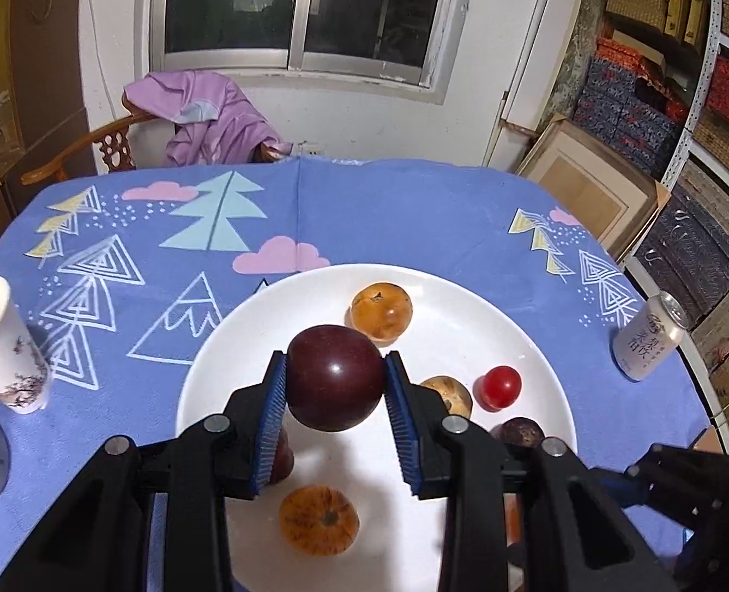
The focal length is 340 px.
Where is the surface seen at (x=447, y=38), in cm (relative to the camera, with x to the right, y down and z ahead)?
(35.8, -100.1, 100.8)

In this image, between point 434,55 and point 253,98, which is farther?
point 434,55

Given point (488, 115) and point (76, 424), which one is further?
point (488, 115)

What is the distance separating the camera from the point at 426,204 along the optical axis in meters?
0.414

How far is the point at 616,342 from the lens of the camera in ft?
1.004

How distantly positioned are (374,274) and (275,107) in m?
1.057

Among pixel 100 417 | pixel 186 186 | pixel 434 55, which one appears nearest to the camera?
pixel 100 417

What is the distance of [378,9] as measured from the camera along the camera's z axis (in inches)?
36.29

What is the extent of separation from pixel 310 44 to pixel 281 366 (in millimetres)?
1302

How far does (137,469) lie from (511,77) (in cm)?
155.9

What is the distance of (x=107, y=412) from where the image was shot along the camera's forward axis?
16.7 cm

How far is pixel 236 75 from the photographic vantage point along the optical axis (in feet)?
3.097

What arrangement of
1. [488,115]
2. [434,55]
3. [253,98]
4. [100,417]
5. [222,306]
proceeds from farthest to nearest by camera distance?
[488,115]
[434,55]
[253,98]
[222,306]
[100,417]

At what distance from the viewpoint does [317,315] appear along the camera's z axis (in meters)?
0.245

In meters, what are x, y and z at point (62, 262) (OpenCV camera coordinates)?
(-0.297, -0.029, 0.230)

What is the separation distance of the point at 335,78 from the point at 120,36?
822 millimetres

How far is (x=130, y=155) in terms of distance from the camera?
738 mm

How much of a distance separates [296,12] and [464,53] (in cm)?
65.3

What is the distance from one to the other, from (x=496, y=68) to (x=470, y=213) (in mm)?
1104

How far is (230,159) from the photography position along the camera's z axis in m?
0.764

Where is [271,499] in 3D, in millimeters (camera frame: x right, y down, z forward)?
(-50, 116, 159)

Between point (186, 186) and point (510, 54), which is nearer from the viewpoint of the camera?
point (186, 186)

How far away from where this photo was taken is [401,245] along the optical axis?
347 mm
